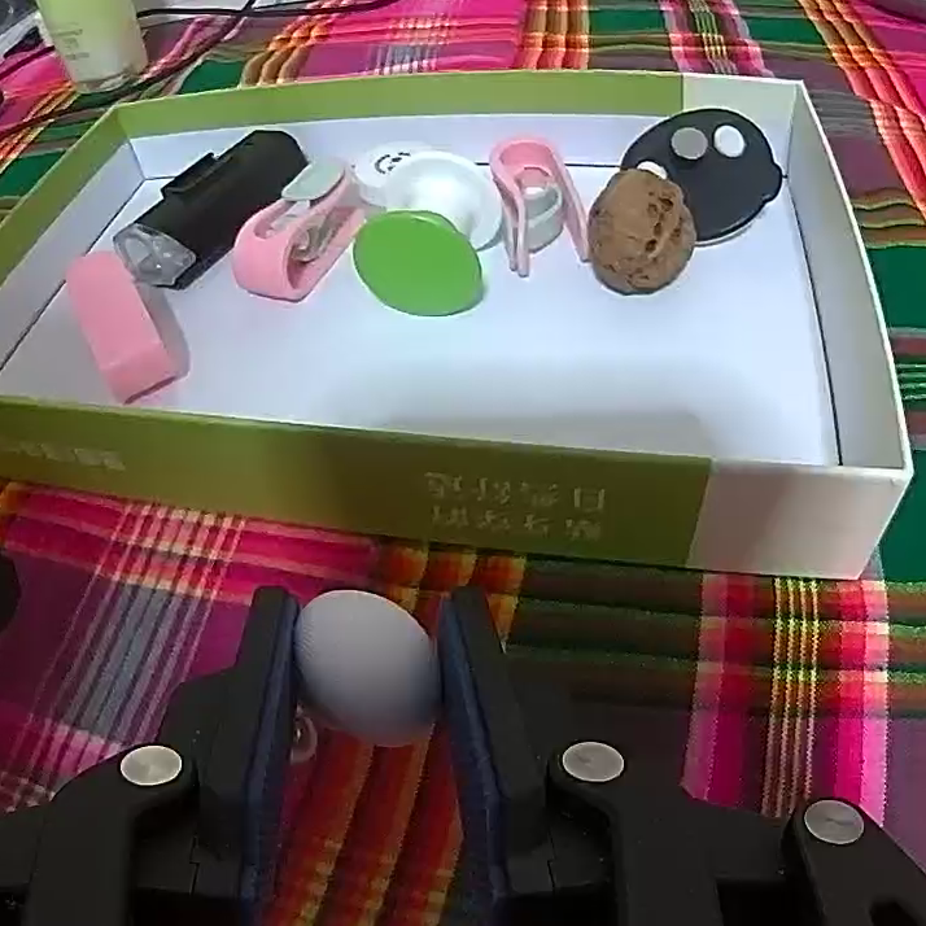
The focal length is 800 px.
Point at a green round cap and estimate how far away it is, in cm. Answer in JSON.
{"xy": [416, 261], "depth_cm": 19.7}
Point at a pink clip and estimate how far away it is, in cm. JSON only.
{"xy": [528, 196], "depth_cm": 21.1}
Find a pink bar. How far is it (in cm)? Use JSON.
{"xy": [126, 326], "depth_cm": 20.0}
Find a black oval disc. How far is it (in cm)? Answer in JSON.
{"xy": [716, 164], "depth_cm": 19.7}
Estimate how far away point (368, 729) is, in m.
0.108
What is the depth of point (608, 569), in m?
0.151
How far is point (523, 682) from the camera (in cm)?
9.4
